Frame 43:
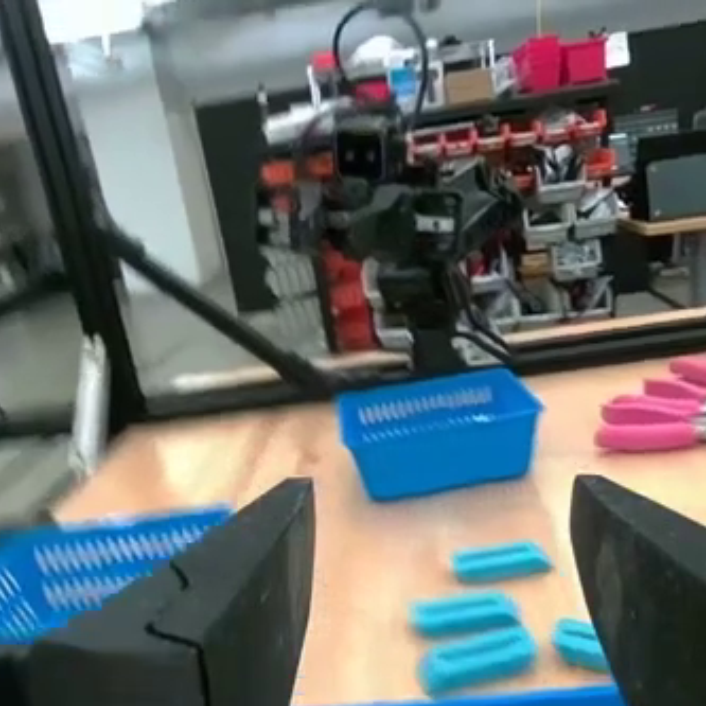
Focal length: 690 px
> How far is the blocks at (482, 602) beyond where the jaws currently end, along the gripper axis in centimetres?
approximately 21.3 cm
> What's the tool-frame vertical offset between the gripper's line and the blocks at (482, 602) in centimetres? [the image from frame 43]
down 18.7 cm
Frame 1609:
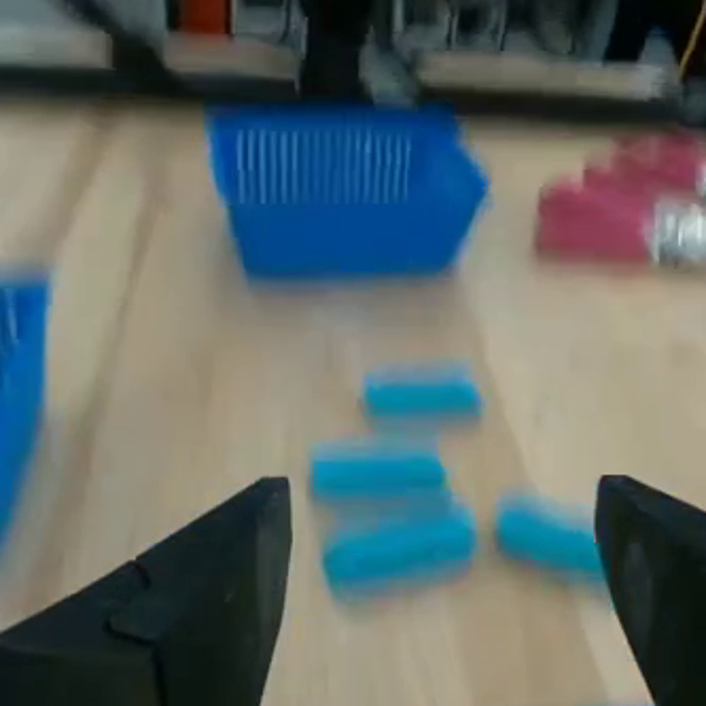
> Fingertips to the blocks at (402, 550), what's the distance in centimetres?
approximately 14.8 cm
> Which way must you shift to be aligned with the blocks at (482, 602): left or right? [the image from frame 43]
right
